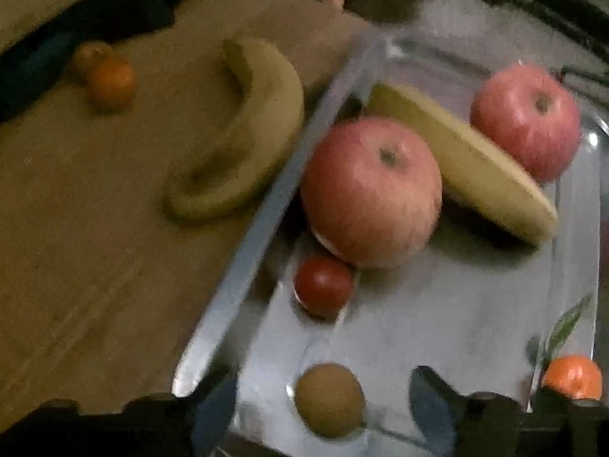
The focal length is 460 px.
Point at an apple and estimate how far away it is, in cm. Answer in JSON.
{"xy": [369, 190], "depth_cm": 18.0}
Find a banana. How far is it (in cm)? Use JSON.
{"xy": [233, 170], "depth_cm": 21.0}
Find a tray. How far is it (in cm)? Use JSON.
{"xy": [466, 309], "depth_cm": 22.0}
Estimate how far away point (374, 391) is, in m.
0.20
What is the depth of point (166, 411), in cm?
9.6
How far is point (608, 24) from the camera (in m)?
1.68
